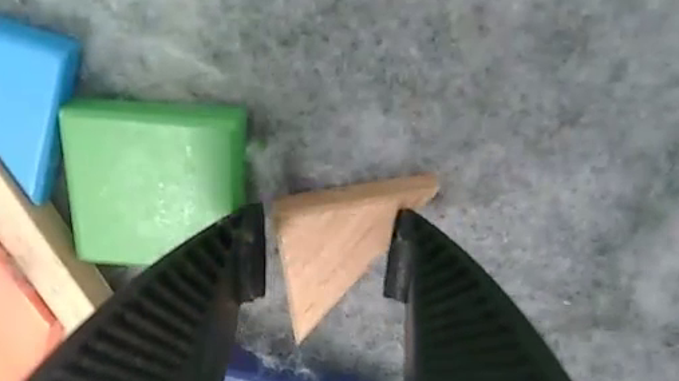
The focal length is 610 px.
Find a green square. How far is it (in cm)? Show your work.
Location: (156, 171)
Opposite edges: (67, 181), (244, 181)
Span in pixels = 244 − 67 = 177 px
True span ≈ 3.6 cm
Distance = focal length × true span / span in pixels = 610 × 3.6 / 177 = 12.4 cm
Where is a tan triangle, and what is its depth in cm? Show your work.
Location: (334, 231)
Opposite edges: (297, 195), (370, 262)
Span in pixels = √((370 − 297)² + (262 − 195)²) = 99 px
True span ≈ 2.2 cm
Distance = focal length × true span / span in pixels = 610 × 2.2 / 99 = 13.6 cm
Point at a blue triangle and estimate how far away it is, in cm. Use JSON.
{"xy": [10, 71], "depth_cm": 11.5}
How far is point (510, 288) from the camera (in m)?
0.14
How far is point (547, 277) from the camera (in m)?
0.14
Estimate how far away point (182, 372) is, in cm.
8.5
